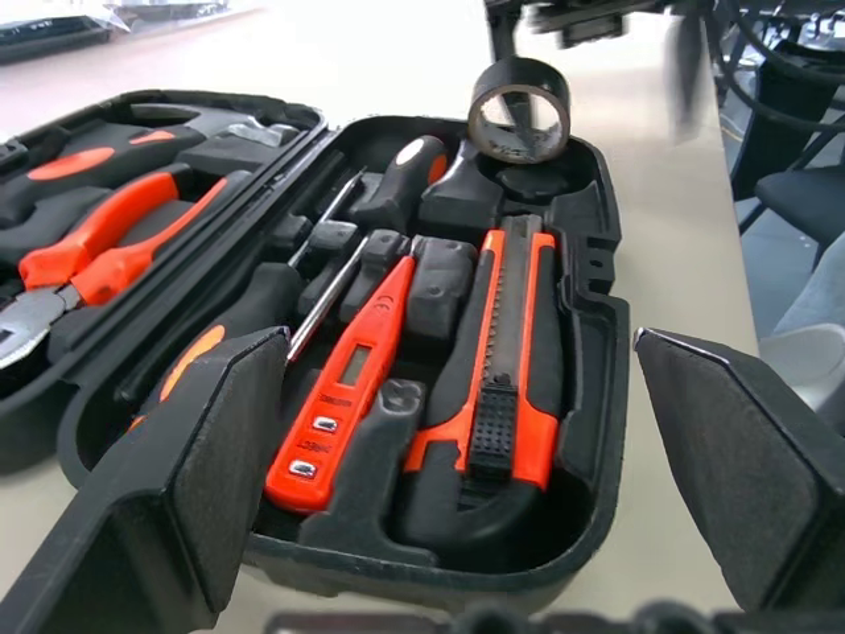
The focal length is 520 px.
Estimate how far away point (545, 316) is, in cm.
16.9
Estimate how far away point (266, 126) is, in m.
0.31
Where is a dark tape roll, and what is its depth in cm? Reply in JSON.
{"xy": [515, 79], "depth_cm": 22.9}
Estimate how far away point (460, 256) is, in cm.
19.6
